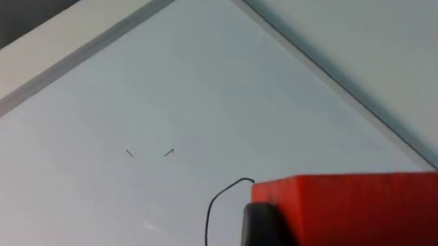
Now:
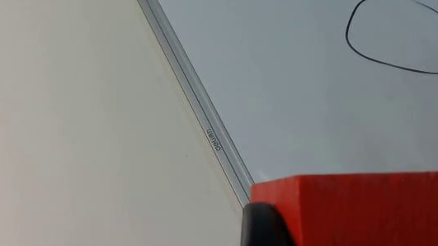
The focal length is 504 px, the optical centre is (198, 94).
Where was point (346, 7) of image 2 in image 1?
[201, 212]
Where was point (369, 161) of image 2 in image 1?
out of view
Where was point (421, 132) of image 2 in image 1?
out of view
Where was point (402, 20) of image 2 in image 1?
hidden
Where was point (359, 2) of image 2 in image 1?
[212, 200]
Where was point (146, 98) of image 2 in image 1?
out of view
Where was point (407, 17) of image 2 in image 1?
hidden
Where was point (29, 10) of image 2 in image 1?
out of view
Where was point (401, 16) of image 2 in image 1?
hidden
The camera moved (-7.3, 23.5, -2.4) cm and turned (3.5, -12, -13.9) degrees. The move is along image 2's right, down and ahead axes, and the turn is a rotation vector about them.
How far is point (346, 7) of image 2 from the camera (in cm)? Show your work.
Match in image 1: (201, 212)
Lens distortion: small
Corrected for the turn = (201, 212) rotated by (-3.5, 12, 13.9) degrees = (274, 257)
Shift in y = 257 - 7 = 250 px
Pixels from centre = 257 - 94 = 163 px
Depth = (focal length * move down - pixels from centre * move ahead) / shift = (504 * 23.5 - 163 * (-2.4)) / 250 = (11844 - (-391.2)) / 250 = 12235.2 / 250 = 48.9 cm
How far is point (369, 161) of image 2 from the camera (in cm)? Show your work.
Match in image 1: out of view, so can't triangulate
Depth by eye ≈ 41.4 cm
